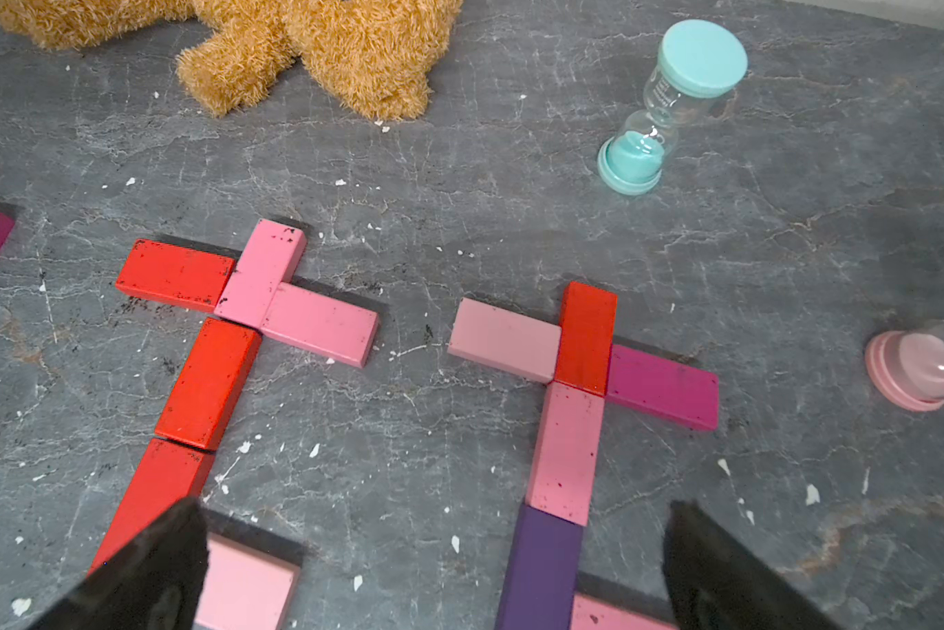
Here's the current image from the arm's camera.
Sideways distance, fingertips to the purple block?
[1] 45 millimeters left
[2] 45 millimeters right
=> 2
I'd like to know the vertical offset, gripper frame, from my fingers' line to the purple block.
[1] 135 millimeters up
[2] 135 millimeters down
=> 2
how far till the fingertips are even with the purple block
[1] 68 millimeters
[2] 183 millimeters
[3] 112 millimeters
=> 1
